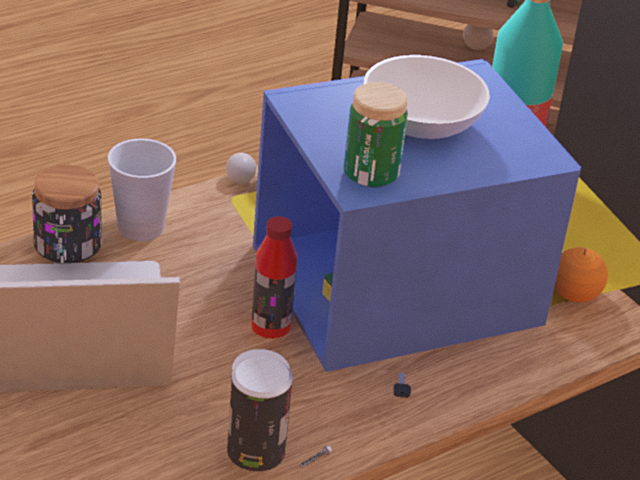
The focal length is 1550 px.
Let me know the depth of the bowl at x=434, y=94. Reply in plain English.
Looks like 1.91 meters.

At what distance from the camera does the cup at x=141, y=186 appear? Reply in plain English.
Estimated at 1.98 meters.

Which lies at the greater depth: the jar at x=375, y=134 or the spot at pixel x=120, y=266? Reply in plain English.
That would be the spot at pixel x=120, y=266.

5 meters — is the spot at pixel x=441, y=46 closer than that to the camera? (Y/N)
Y

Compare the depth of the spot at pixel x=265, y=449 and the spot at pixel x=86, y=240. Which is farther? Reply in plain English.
The spot at pixel x=86, y=240 is the farther one.

